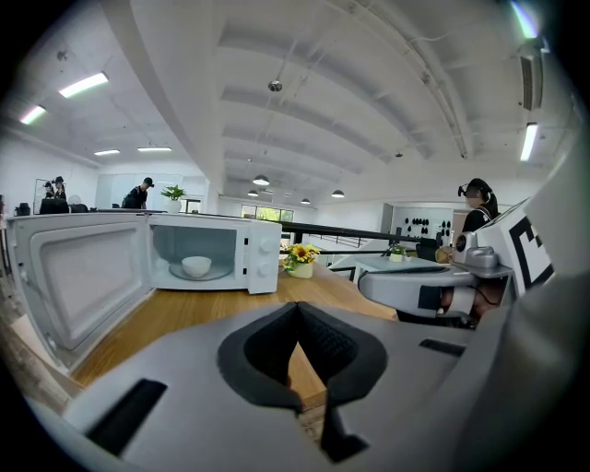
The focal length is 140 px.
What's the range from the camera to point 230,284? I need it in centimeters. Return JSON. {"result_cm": 43.5}
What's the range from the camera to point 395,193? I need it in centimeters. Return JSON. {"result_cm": 391.3}
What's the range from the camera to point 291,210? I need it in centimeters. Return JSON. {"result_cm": 668.5}
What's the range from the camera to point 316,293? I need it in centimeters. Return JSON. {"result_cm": 52.0}
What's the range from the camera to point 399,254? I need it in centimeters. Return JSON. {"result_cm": 114.2}
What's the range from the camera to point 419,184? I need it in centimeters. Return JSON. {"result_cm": 320.5}
